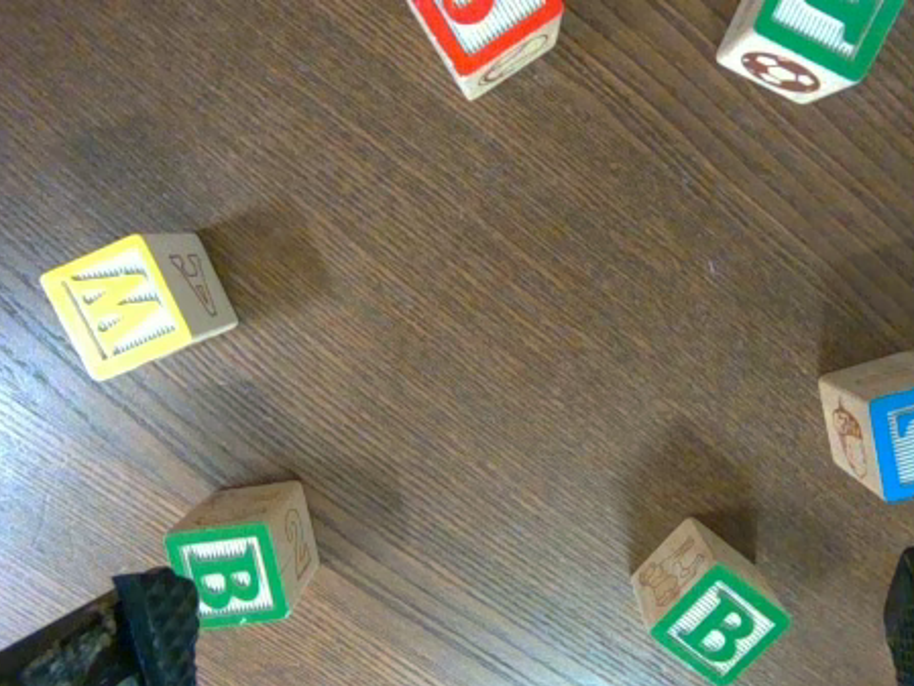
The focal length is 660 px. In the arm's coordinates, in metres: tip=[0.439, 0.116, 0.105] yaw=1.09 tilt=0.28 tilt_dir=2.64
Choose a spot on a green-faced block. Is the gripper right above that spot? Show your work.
Green-faced block: pixel (717, 619)
Going straight down, the gripper lands at: (517, 412)
Gap right in the picture: about 0.058 m
Gap up in the picture: about -0.052 m
Picture right, in the arm's axes = (cos(yaw), sin(yaw)) = (cos(1.09), sin(1.09)) = (0.462, 0.887)
Picture up, in the arm's axes = (-sin(yaw), cos(yaw)) = (-0.887, 0.462)
Move = gap right * picture right + gap up * picture up = 0.058 * (0.462, 0.887) + (-0.052) * (-0.887, 0.462) = (0.073, 0.027) m
Goal = tip + move = (0.439, 0.116) + (0.073, 0.027) = (0.512, 0.143) m
Distance to move = sqrt(0.073^2 + 0.027^2) = 0.078 m
Lined up (within 0.02 m)? 0.078 >= 0.02, so no
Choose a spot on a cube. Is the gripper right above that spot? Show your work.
Cube: pixel (139, 298)
Going straight down, the gripper lands at: (517, 412)
Gap right in the picture: about -0.096 m
Gap up in the picture: about 0.037 m
Picture right, in the arm's axes = (cos(yaw), sin(yaw)) = (cos(1.09), sin(1.09)) = (0.462, 0.887)
Picture up, in the arm's axes = (-sin(yaw), cos(yaw)) = (-0.887, 0.462)
Move = gap right * picture right + gap up * picture up = -0.096 * (0.462, 0.887) + 0.037 * (-0.887, 0.462) = (-0.077, -0.068) m
Goal = tip + move = (0.439, 0.116) + (-0.077, -0.068) = (0.362, 0.048) m
Distance to move = sqrt((-0.077)^2 + (-0.068)^2) = 0.103 m
Lined up (within 0.02 m)? 0.103 >= 0.02, so no
